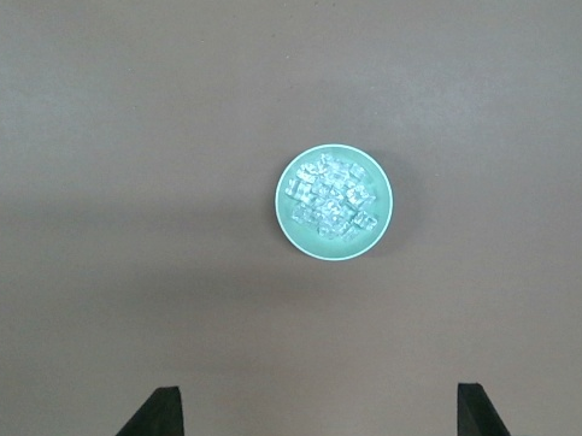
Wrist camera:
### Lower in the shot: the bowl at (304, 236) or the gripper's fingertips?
the gripper's fingertips

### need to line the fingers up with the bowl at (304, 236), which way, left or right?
left

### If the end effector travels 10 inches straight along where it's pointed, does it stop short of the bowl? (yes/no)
yes

